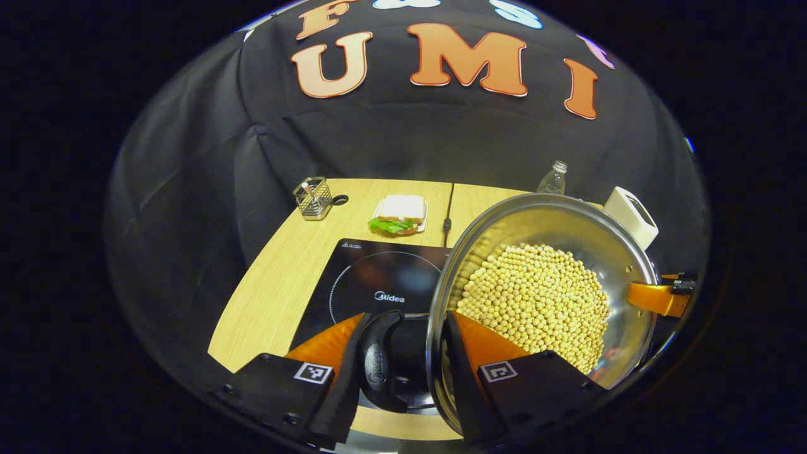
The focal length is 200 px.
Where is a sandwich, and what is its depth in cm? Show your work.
Location: (399, 218)
Opposite edges: (376, 214), (425, 214)
Size in the image = 425 − 376 = 49 px
Actual size ≈ 10.3 cm
Distance = focal length × actual size ÷ size in the image = 200 × 10.3 ÷ 49 = 42.0 cm
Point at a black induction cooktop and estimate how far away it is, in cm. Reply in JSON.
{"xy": [379, 276], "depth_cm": 29.2}
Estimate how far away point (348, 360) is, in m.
0.075
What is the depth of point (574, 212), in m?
0.164
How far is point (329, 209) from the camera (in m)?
0.497
